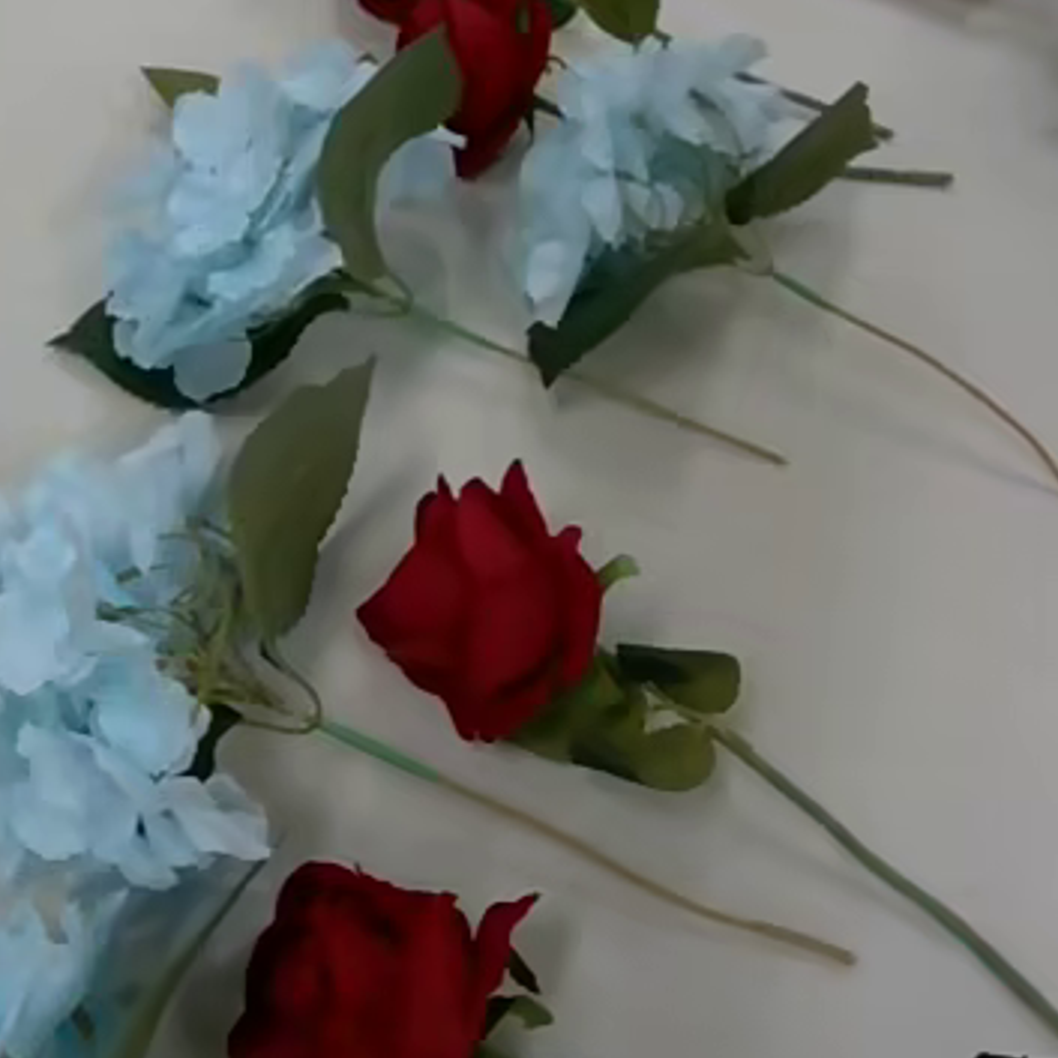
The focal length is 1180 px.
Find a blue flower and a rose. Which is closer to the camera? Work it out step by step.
Blue flower: pixel (235, 223), depth ≈ 41.0 cm
Rose: pixel (364, 1023), depth ≈ 30.2 cm
Depths: 30.2 < 41.0
Closer to the camera: rose
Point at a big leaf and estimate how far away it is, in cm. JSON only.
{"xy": [286, 490], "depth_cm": 38.9}
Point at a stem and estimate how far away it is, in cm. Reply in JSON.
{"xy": [789, 283], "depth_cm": 56.0}
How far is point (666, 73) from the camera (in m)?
0.514
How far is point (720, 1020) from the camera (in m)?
0.383
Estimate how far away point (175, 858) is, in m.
0.309
